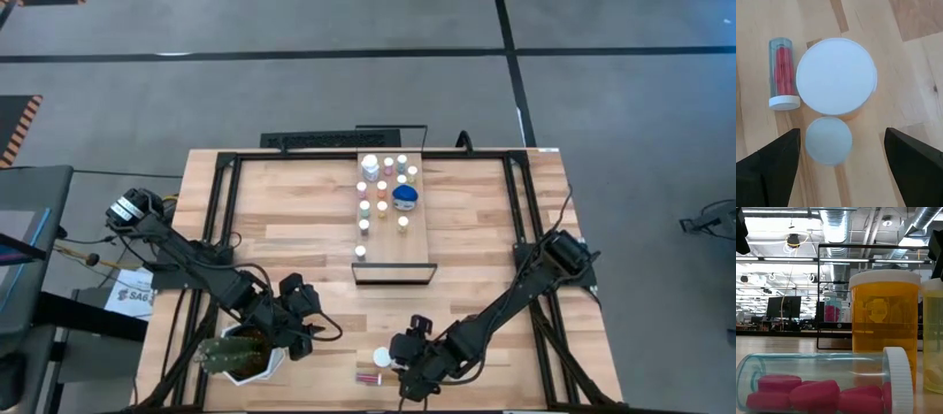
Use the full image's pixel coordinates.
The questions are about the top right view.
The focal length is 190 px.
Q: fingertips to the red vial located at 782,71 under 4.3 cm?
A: Nope.
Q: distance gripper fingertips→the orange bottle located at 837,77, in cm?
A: 3
